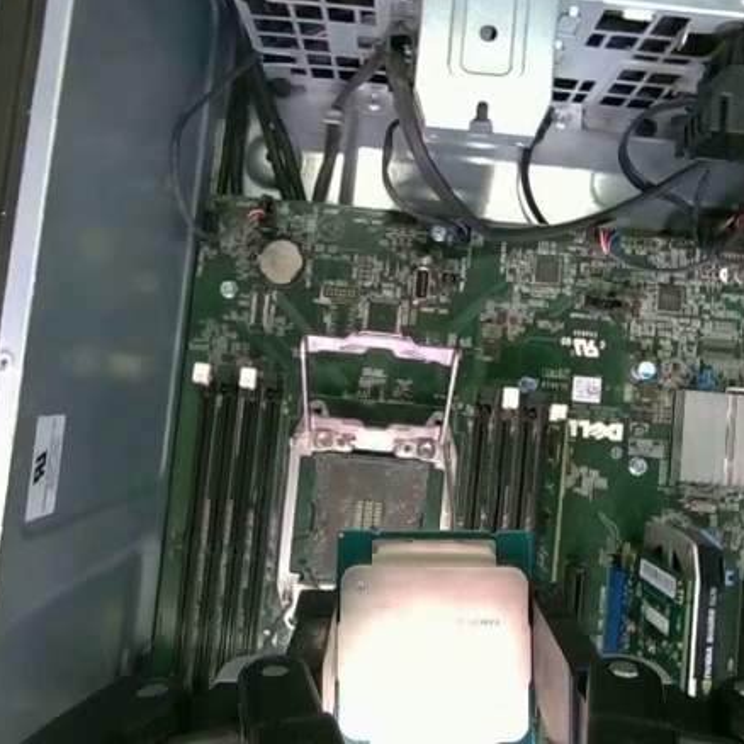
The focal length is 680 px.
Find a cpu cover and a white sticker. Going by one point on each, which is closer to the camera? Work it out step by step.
Cpu cover: pixel (377, 349), depth ≈ 31.3 cm
White sticker: pixel (45, 469), depth ≈ 19.8 cm
Depths: 19.8 < 31.3
Answer: white sticker
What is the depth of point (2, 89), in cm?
16.4
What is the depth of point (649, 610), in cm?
26.4
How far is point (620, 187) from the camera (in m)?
0.330
